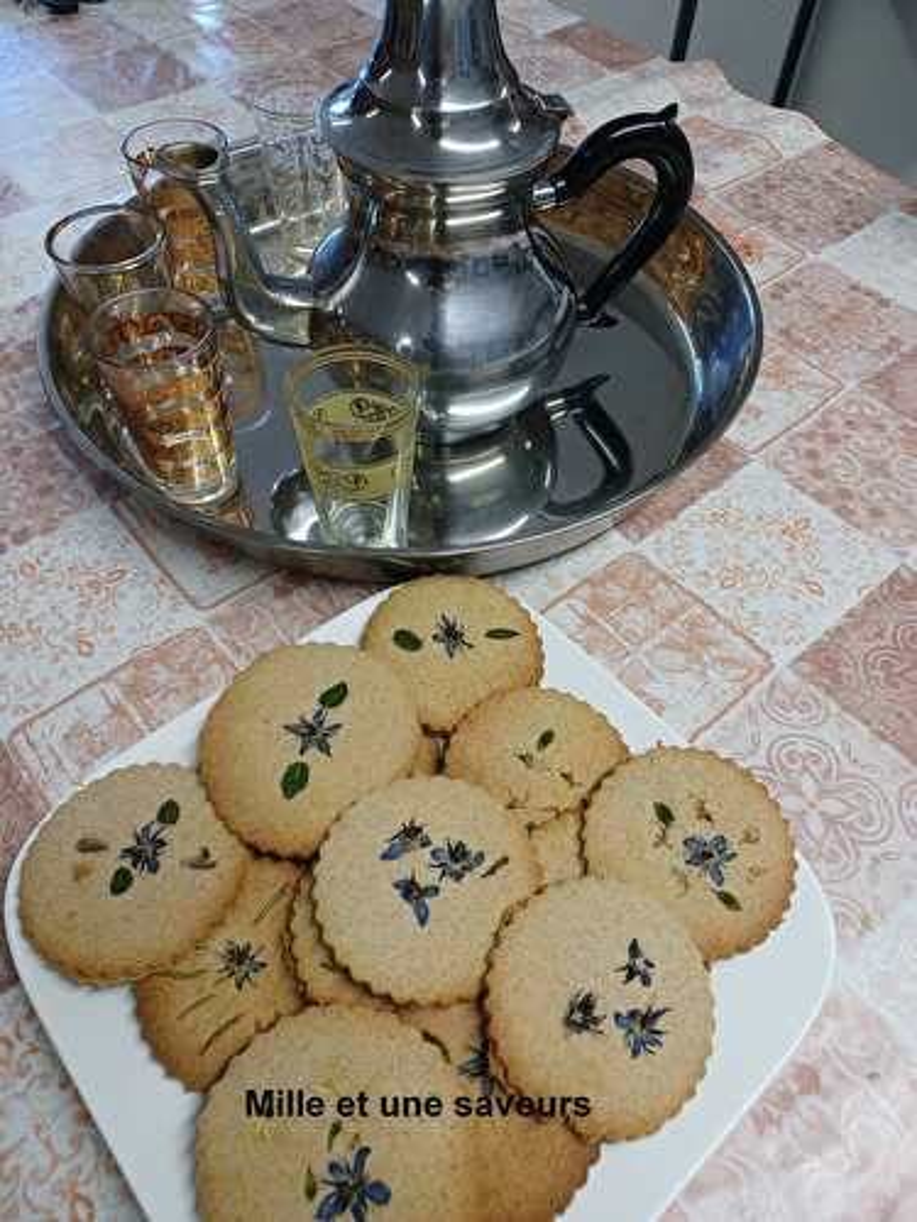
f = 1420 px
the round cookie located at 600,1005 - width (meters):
0.08
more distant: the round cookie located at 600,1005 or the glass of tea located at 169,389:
glass of tea
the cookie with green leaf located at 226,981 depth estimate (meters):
0.43
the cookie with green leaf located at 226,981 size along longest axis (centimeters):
7
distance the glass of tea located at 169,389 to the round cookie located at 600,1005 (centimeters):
28
